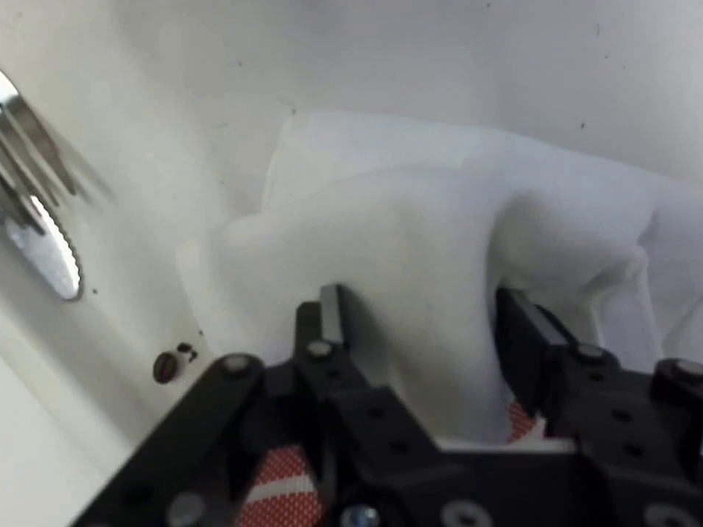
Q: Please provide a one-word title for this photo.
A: Cloth
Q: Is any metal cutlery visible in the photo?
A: Yes, metal cutlery is visible at the left edge.
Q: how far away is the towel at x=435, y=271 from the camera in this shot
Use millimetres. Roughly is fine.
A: ~139 mm
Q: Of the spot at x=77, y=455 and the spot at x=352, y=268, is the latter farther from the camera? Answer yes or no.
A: no
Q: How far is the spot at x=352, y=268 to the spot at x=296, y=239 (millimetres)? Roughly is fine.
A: ~18 mm
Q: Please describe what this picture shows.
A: The picture shows a black robotic gripper over a crumpled white cloth on a pale surface, with a fork and a serrated knife at the left, small dark brown bits nearby, and a red and white material below.
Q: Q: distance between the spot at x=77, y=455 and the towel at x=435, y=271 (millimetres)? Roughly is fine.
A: ~149 mm
